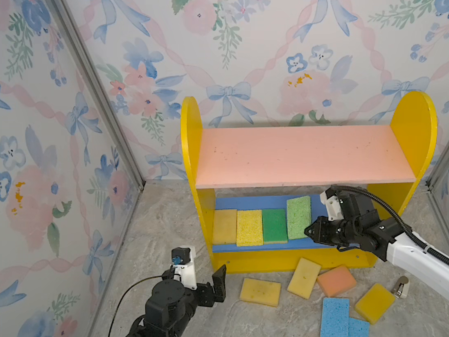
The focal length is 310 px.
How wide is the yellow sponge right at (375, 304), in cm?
11.0
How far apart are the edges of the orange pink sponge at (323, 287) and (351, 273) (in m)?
0.098
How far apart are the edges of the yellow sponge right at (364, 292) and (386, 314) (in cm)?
8.5
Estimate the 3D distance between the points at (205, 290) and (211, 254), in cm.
23.7
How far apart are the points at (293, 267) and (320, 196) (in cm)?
27.6
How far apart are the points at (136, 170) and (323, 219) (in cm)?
82.1
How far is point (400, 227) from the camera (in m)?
0.573
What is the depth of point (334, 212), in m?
0.767
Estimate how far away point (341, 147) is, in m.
0.740
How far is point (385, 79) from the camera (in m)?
0.947
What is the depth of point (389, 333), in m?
0.865
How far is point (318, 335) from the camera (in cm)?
84.9
